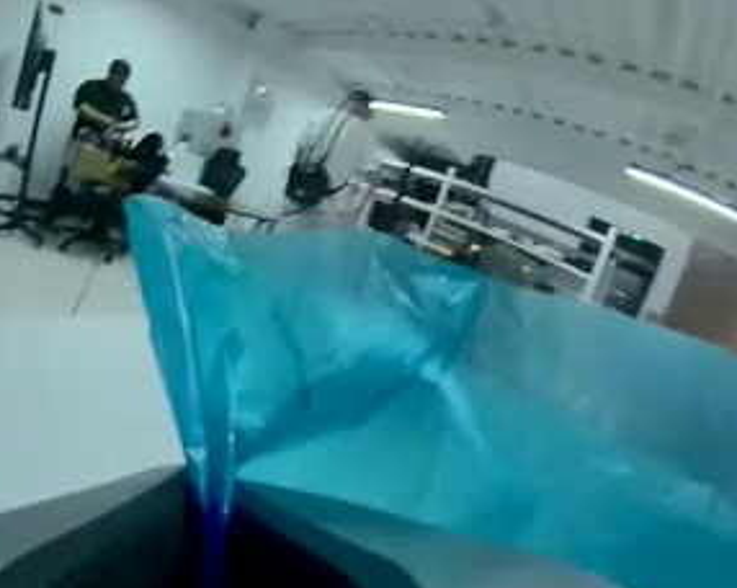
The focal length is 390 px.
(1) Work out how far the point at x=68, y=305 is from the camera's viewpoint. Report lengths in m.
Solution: Approximately 1.760 m.
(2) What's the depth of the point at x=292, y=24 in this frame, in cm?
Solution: Depth: 400.2 cm.
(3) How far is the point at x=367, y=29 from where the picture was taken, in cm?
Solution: Somewhere near 369.0 cm.
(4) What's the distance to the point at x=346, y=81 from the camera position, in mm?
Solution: Estimated at 5077 mm.
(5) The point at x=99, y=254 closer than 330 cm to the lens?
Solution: yep
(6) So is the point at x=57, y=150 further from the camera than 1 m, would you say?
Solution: yep
